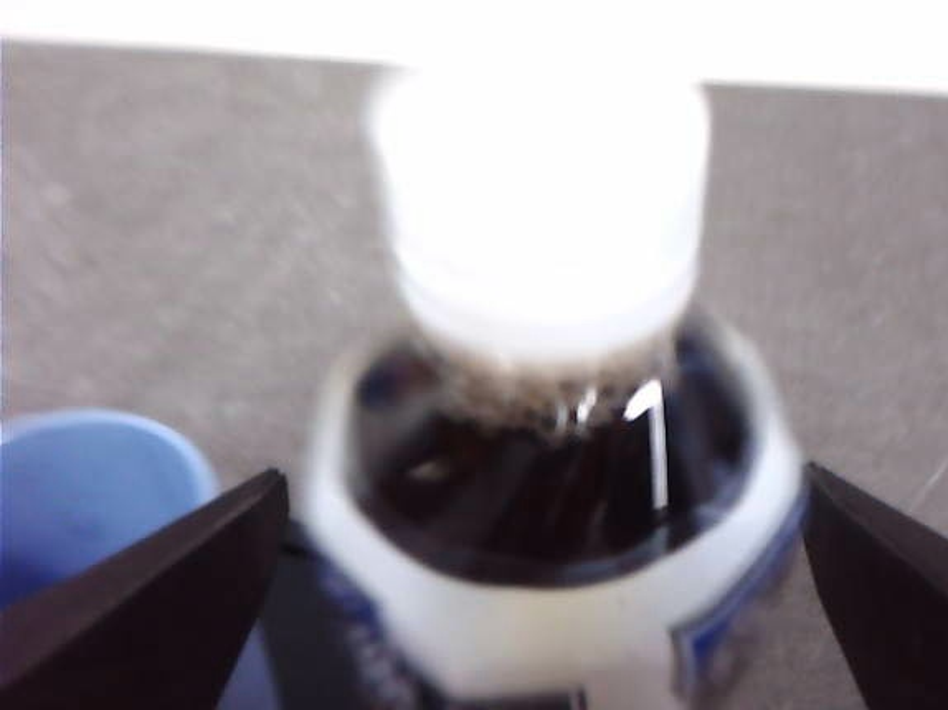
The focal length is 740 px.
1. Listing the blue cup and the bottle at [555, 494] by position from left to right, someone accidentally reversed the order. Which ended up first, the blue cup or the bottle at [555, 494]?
the bottle
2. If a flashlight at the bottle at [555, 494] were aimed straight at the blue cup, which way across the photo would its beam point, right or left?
left
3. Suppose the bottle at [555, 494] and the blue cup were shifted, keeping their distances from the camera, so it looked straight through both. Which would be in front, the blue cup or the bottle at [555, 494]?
the bottle
